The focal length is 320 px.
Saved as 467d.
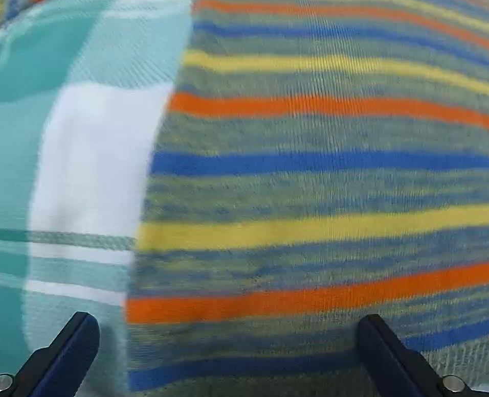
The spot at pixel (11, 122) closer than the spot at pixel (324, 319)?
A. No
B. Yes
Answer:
A
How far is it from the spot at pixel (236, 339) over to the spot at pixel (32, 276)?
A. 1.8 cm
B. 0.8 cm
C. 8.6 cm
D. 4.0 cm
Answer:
C
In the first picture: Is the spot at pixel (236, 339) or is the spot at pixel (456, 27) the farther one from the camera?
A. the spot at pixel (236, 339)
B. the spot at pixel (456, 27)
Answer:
B
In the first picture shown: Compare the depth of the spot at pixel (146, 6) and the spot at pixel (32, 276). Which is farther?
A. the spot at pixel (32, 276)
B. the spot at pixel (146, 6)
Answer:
B
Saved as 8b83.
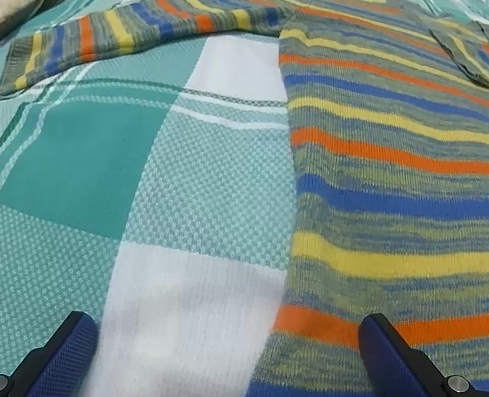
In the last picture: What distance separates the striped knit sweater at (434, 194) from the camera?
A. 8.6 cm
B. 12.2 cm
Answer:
B
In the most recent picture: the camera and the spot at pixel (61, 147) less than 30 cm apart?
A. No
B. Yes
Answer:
B
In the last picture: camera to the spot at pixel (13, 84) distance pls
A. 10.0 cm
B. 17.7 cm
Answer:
B
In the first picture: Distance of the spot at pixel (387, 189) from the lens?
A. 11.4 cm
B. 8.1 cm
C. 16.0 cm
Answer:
A
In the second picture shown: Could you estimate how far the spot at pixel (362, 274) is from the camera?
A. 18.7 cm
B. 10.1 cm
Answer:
B
